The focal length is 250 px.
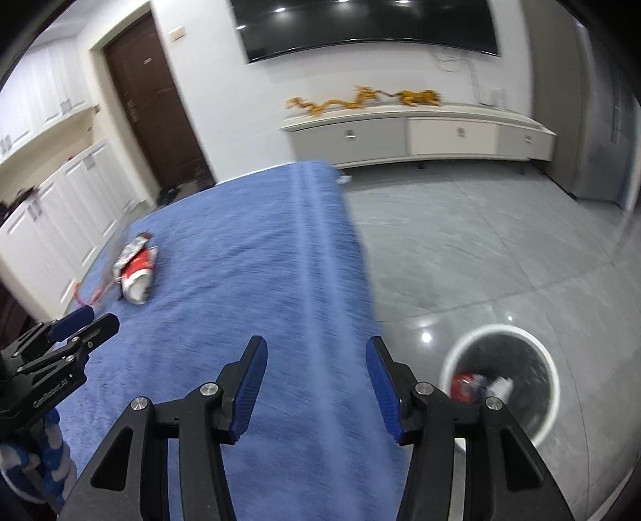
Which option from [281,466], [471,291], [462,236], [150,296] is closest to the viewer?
[281,466]

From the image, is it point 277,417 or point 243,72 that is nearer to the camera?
point 277,417

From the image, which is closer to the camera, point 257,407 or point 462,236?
point 257,407

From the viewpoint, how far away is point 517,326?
22.79 inches

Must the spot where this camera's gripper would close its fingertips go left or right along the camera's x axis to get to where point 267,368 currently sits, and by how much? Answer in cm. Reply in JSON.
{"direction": "left", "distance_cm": 4.1}

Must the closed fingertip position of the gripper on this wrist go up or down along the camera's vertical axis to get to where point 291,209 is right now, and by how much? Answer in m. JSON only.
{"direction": "up", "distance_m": 0.136}

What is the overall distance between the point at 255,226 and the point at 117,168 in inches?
97.73

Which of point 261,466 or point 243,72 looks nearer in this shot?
point 261,466

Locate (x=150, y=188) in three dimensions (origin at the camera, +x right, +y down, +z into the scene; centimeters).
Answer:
(-171.1, -94.2, 200.3)

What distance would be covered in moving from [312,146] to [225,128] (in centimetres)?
63.9

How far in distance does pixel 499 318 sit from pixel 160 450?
0.85 meters

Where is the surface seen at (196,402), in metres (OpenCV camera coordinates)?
(-0.039, 0.040, 0.066)

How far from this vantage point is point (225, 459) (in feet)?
0.47

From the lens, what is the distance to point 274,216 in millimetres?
339

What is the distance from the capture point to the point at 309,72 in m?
1.03

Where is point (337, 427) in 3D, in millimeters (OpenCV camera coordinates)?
(15, 102, 149)

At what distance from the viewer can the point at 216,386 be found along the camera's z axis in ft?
0.24

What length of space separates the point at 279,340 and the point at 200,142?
5.450 ft

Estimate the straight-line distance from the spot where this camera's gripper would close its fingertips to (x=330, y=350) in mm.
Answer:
65

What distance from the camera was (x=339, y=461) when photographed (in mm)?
132

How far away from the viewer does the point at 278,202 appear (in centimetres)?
36.5

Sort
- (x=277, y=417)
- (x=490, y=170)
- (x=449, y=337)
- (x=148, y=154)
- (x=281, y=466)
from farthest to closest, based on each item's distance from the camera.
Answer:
(x=148, y=154) > (x=490, y=170) > (x=449, y=337) > (x=277, y=417) > (x=281, y=466)

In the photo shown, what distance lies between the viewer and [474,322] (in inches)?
25.07

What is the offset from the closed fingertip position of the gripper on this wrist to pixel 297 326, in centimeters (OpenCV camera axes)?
(-1.7, 0.4, 8.4)

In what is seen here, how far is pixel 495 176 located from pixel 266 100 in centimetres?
149.2

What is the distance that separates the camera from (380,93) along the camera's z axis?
1.06 meters

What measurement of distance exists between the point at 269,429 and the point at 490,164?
75.29 inches
